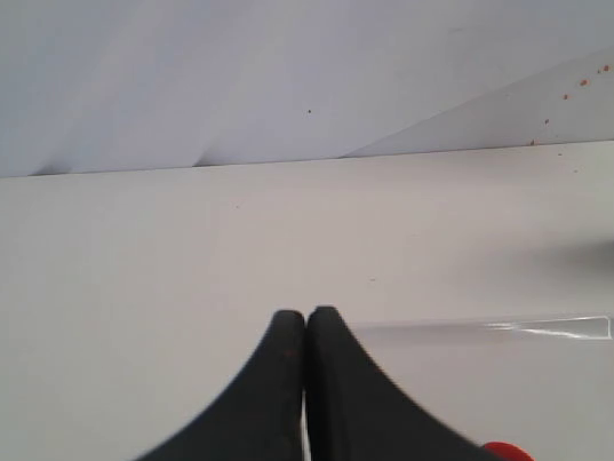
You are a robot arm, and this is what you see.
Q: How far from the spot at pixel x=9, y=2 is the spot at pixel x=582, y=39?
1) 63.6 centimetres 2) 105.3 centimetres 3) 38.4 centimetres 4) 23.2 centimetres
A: 1
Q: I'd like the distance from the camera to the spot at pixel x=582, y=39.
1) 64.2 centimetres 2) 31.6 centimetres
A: 1
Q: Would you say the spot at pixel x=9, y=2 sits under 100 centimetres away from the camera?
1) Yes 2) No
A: 1
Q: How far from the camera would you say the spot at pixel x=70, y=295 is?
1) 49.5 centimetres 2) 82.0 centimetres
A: 1
